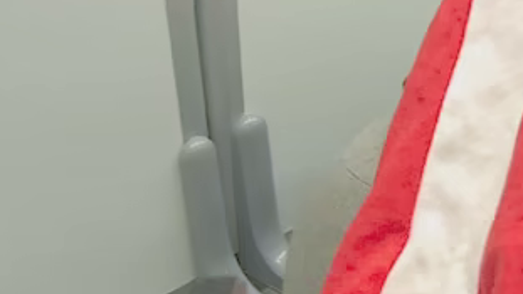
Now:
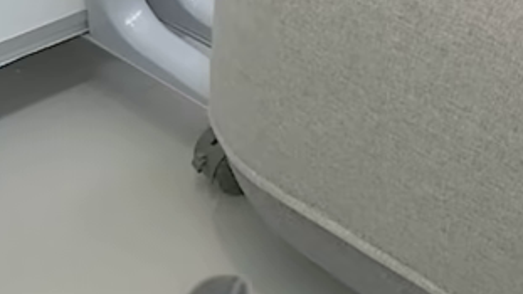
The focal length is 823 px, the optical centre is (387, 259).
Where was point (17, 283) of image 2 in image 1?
out of view
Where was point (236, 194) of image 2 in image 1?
out of view
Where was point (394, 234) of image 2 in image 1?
out of view
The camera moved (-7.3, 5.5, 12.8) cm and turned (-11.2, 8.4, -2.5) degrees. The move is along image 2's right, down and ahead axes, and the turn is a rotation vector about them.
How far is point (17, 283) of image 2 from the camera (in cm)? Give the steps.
In image 1: out of view, so can't triangulate
Depth by eye ≈ 56.6 cm
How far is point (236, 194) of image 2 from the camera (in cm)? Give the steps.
In image 1: out of view, so can't triangulate
Depth by eye ≈ 66.4 cm
